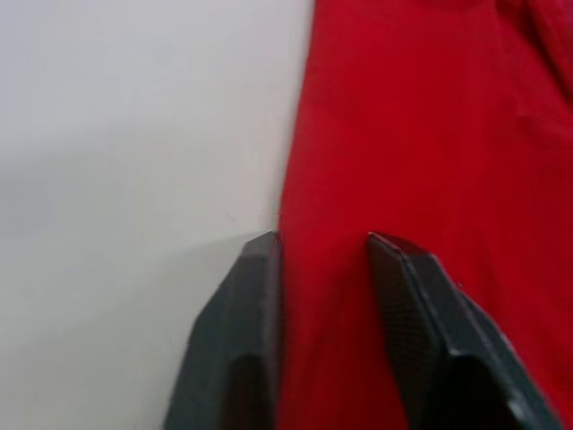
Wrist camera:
Tell me the distance between the camera and the spot at (462, 209). Reply in plain English.

The camera is separated from the spot at (462, 209) by 11.1 cm.

What depth would a depth sensor at the camera report for the spot at (488, 130)? Reply in plain English.

From the lens, the spot at (488, 130) is about 13.2 cm away.

Is the spot at (353, 207) less than 8 cm out from the lens? (Y/N)

N.

Any idea how far the spot at (323, 281) is from the spot at (520, 81)? Reply in plain English.

The distance from the spot at (323, 281) to the spot at (520, 81) is 13.0 cm.

Could you tell me how far apart the spot at (462, 209) and the spot at (501, 125) really are? Reply in plain English.

As the crow flies, the spot at (462, 209) to the spot at (501, 125) is 4.8 cm.

Less than 30 cm between the lens and the spot at (501, 125)? (Y/N)

Y.

Give an estimate of the distance between the spot at (280, 265) and the spot at (353, 207). Reply in plain English.

The actual distance between the spot at (280, 265) and the spot at (353, 207) is close to 3.0 cm.

